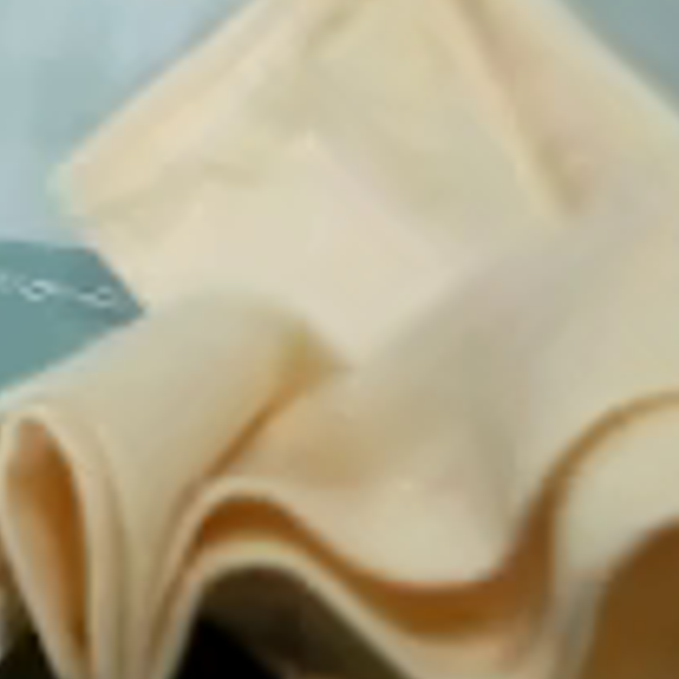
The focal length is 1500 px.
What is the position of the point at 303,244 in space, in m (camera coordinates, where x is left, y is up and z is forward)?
(0.012, 0.031, 0.488)

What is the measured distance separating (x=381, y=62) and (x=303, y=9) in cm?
4.4

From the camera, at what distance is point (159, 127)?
21.41 inches

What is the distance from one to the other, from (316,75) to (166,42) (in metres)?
0.10

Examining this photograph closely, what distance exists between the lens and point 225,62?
534 mm

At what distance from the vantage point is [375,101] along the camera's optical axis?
0.49m

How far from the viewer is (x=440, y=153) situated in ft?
1.53

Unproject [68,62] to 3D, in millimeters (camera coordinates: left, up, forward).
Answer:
(113, 117, 622)

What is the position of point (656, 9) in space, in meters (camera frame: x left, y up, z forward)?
(-0.092, 0.098, 0.465)

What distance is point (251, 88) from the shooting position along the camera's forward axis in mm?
522

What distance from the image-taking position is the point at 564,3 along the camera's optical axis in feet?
1.58

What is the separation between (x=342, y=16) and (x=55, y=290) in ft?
0.57

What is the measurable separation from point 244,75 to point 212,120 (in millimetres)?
19

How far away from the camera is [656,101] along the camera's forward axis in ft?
1.46

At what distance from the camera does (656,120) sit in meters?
0.44

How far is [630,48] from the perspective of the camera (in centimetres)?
46.7

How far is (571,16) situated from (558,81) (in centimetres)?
3.2
